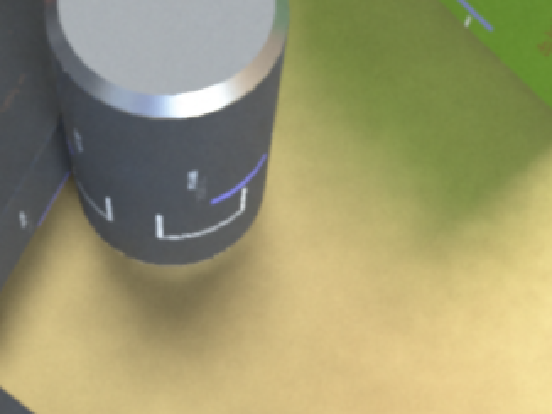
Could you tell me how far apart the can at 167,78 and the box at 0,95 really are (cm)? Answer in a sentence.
The 3D distance between the can at 167,78 and the box at 0,95 comes to 10.5cm.

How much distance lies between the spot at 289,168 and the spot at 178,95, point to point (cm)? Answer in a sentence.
A straight line from the spot at 289,168 to the spot at 178,95 would be 13.3cm long.

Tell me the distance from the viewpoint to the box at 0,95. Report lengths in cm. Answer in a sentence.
The distance from the camera to the box at 0,95 comes out to 42.2cm.

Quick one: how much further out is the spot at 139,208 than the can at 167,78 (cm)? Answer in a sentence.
Relative to the can at 167,78, the spot at 139,208 is further back by 6.0cm.

